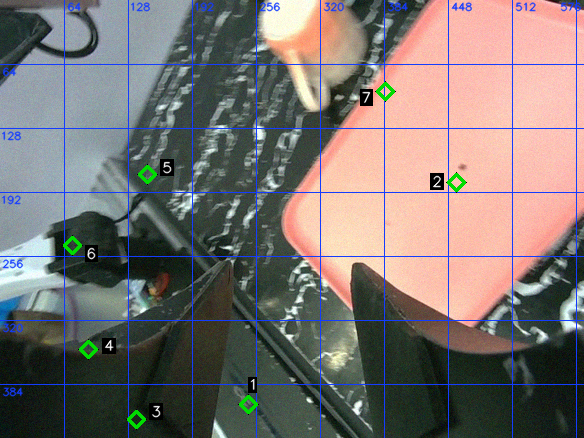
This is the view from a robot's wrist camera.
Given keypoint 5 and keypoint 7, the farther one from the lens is keypoint 5.
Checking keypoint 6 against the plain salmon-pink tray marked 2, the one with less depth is the plain salmon-pink tray marked 2.
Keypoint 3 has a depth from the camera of 2.5 inches.
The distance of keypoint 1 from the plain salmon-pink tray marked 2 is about 12.9 inches.
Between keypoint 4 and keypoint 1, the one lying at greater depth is keypoint 1.
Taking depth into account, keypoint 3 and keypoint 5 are 24.4 inches apart.
